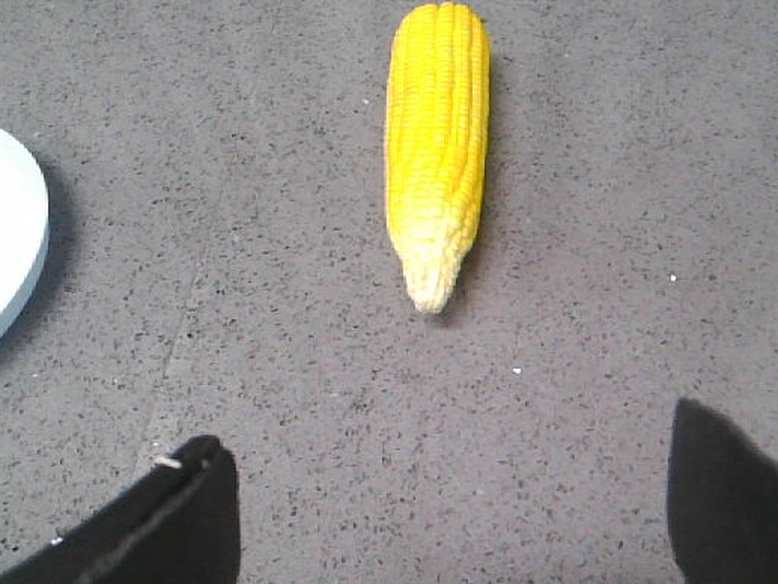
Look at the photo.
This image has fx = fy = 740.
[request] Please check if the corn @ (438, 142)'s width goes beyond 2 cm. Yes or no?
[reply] Yes
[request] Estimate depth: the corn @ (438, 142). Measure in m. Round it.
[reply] Around 0.33 m
